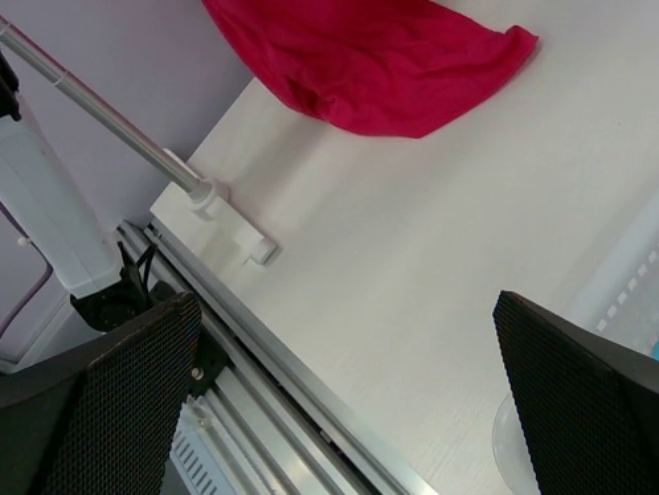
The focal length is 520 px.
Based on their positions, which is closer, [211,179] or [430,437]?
[430,437]

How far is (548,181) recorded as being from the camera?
46.3 centimetres

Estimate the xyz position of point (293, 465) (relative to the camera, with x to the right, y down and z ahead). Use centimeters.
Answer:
(-3.3, 19.9, 48.0)

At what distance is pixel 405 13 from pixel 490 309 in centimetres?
40.4

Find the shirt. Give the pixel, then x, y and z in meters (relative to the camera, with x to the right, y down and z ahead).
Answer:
(346,13), at (0.021, -0.298, 0.648)

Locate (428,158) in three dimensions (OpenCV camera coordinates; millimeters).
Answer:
(108, -98, 560)

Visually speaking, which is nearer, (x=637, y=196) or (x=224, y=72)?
(x=637, y=196)

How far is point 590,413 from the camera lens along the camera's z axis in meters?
0.088

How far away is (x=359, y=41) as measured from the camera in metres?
0.661

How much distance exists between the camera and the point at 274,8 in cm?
64.7

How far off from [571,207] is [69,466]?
1.450 feet

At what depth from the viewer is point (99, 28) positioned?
0.740 metres

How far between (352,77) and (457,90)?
0.510 feet

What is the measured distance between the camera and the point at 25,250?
804 mm

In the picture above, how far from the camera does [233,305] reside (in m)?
0.633

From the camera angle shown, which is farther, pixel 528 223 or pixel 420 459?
pixel 528 223

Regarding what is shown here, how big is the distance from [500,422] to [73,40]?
74.1 centimetres

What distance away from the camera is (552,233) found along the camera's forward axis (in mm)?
439
